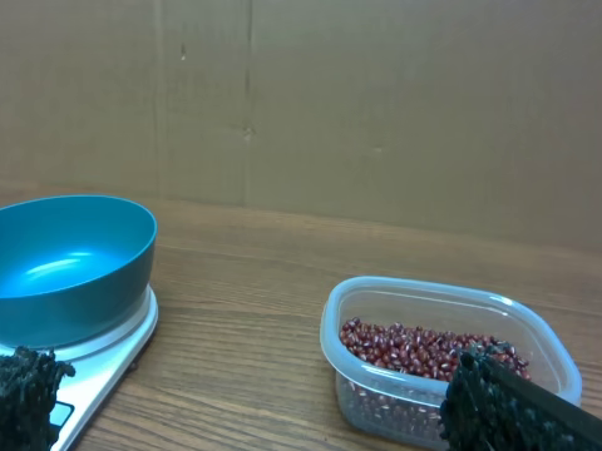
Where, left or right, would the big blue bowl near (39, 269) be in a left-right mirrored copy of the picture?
Right

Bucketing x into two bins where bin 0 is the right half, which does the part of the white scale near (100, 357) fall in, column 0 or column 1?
Column 1

